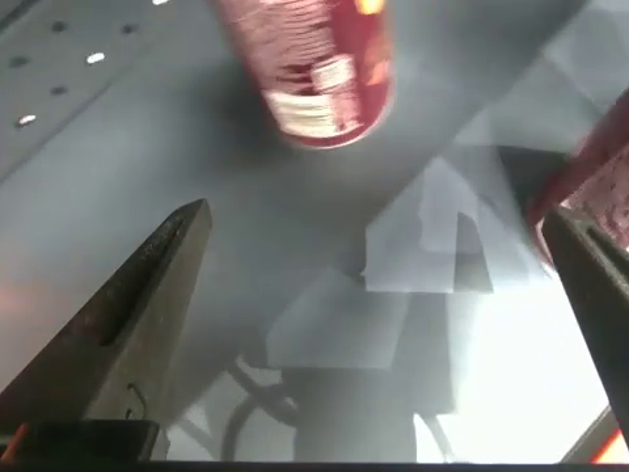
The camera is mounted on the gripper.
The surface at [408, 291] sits 179 millimeters from the camera.
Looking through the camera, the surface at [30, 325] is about 207 millimeters away.
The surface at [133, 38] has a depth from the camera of 234 millimeters.
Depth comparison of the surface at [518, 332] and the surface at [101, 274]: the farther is the surface at [101, 274].
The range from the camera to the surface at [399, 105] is 206 millimeters.
